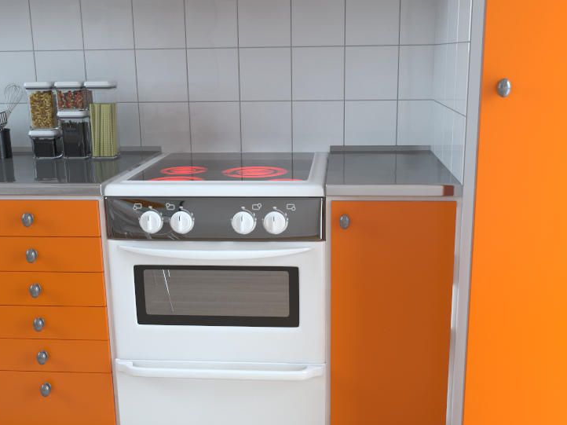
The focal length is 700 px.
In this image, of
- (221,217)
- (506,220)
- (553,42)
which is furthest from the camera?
(221,217)

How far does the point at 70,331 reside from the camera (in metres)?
2.03

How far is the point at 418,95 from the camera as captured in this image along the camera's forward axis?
2.46m

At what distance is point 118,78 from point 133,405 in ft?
3.83

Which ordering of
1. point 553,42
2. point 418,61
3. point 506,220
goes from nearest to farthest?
point 553,42, point 506,220, point 418,61

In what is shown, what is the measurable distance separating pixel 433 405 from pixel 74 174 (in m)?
1.25

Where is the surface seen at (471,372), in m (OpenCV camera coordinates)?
(0.46, 0.39, 1.69)

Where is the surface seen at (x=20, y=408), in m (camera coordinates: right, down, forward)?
(-0.80, 0.60, 2.10)

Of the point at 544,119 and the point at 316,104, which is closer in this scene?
the point at 544,119

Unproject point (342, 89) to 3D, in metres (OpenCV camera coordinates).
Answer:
(0.21, -0.43, 2.47)

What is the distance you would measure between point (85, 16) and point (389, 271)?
1432 millimetres

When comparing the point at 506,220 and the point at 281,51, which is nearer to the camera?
the point at 506,220

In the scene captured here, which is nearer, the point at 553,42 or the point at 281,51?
the point at 553,42

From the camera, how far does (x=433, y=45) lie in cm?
242

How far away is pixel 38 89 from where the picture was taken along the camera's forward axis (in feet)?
7.70

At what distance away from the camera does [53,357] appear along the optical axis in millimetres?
2055

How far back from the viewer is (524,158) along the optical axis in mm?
1557

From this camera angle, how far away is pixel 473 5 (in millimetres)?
1739

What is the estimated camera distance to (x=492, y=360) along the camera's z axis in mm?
1673

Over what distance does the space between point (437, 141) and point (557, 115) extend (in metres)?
0.81

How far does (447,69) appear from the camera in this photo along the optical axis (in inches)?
83.4

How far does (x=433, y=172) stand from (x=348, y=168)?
26 centimetres

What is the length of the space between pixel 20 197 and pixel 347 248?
0.93 meters
